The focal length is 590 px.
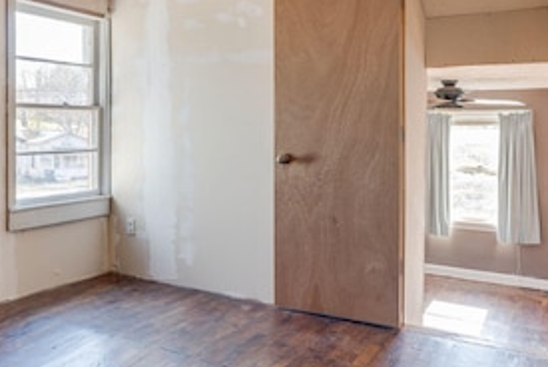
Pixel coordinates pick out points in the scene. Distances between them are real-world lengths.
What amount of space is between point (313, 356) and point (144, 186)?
2041 mm

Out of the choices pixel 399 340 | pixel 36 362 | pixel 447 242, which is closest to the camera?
pixel 36 362

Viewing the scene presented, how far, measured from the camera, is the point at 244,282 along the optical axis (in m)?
4.58

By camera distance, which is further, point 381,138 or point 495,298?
point 495,298

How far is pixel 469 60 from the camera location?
5.63 meters

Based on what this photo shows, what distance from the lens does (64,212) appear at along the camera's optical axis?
4.44 meters

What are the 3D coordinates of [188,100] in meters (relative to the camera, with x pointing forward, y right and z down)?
(4.64, -0.69, -0.66)

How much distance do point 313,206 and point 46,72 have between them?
228cm

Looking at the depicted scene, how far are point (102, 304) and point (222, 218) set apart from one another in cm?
111

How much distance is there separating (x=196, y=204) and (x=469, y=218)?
5.09 meters

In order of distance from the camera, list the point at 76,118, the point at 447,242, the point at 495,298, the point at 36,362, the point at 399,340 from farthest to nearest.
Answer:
the point at 447,242 → the point at 495,298 → the point at 76,118 → the point at 399,340 → the point at 36,362

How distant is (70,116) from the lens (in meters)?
4.66

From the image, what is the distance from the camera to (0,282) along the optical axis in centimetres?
397

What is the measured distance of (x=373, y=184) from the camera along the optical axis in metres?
4.07

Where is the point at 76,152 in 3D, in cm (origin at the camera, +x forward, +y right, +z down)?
(473, -166, -25)

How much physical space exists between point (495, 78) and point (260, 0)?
346 centimetres

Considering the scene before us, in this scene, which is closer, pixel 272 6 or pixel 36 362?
pixel 36 362

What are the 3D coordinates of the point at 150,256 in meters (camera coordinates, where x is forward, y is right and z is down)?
(4.88, -1.04, 0.61)

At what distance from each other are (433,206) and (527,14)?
3.78 metres

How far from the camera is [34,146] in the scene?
4306 mm

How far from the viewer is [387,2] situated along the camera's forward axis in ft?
13.0

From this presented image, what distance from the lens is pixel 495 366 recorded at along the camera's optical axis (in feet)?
12.1

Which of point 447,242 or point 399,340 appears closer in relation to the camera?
point 399,340
